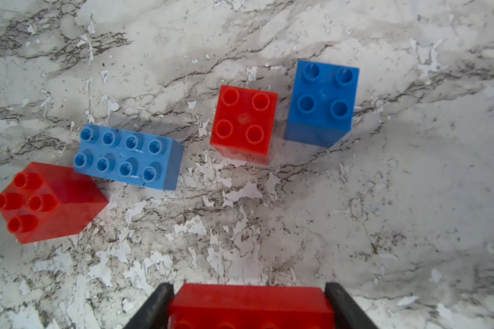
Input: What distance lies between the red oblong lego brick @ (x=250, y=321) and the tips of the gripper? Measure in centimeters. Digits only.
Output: 3.0
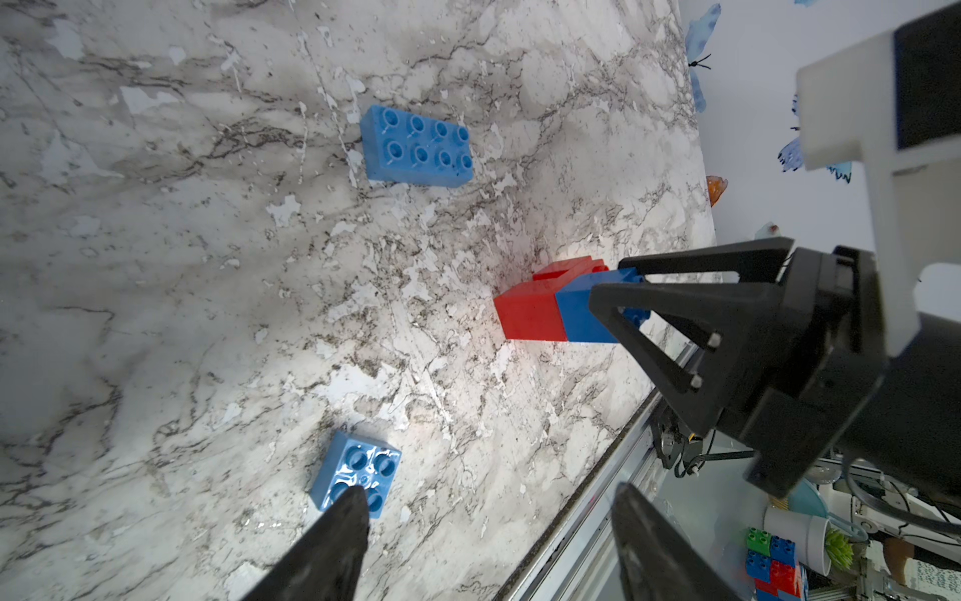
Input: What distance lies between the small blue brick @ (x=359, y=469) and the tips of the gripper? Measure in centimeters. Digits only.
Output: 9.4
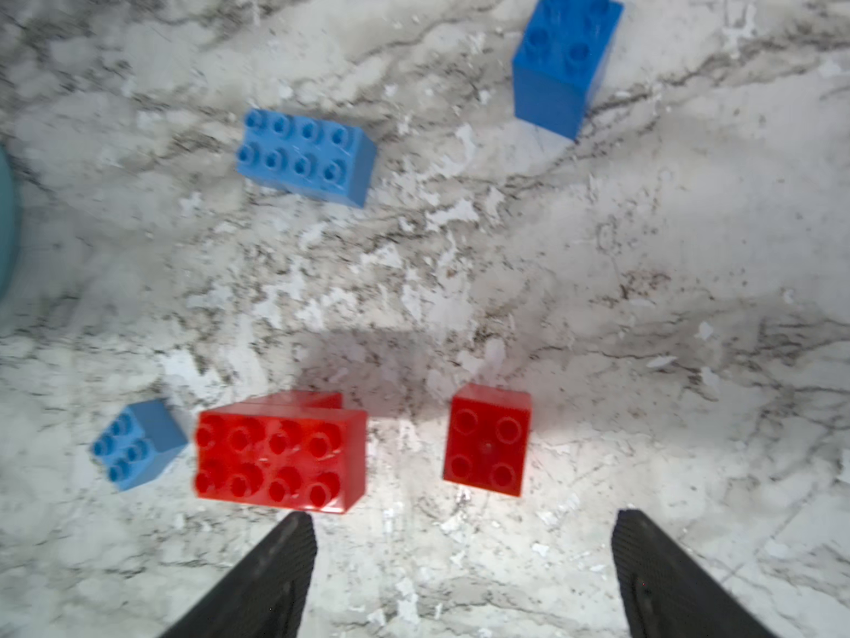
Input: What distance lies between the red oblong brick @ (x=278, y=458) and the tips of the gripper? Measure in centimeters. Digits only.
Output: 7.7
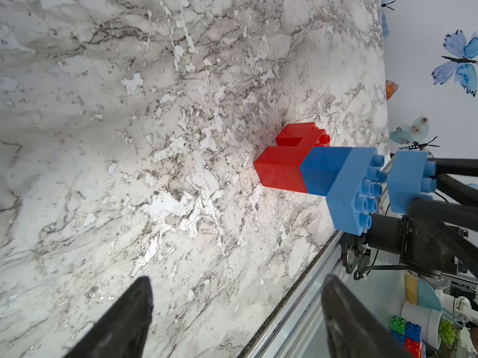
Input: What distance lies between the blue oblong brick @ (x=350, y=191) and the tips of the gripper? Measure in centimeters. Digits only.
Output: 11.1
